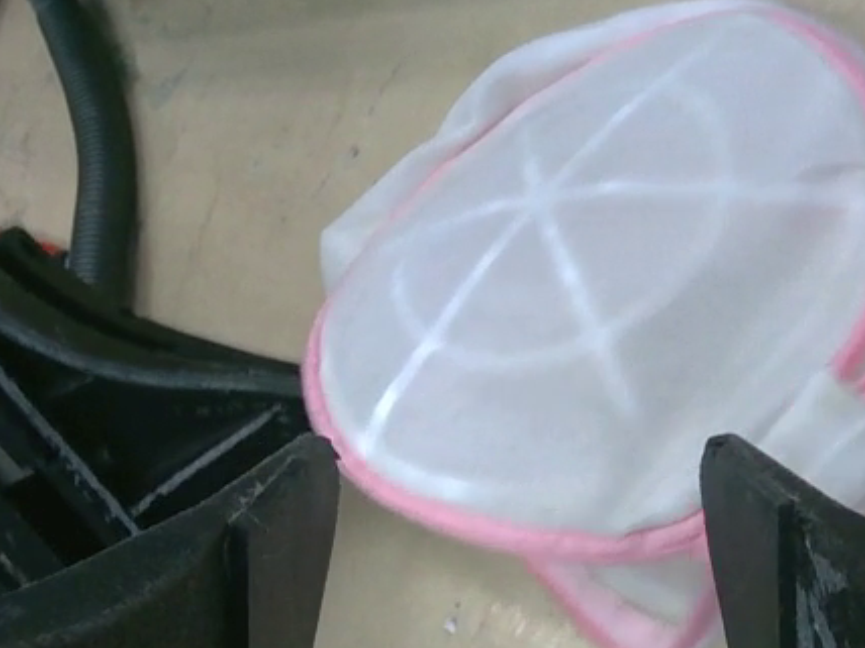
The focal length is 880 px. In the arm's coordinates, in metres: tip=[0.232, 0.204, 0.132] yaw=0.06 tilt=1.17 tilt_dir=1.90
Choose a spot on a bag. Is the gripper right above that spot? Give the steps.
Bag: at (645, 271)
Spot straight below the gripper: (637, 468)
Error right in the image ≈ 0.004 m
Error up in the image ≈ 0.043 m
Image right, in the arm's axes = (cos(yaw), sin(yaw)) = (cos(0.06), sin(0.06)) = (0.998, 0.060)
Image up, in the arm's axes = (-sin(yaw), cos(yaw)) = (-0.060, 0.998)
Move = error right * image right + error up * image up = 0.004 * (0.998, 0.060) + 0.043 * (-0.060, 0.998) = (0.001, 0.043) m
New position = tip + move = (0.232, 0.204) + (0.001, 0.043) = (0.233, 0.247) m
Length of the move = sqrt(0.001^2 + 0.043^2) = 0.043 m
Lined up (within 0.02 m)? 0.043 >= 0.02, so no
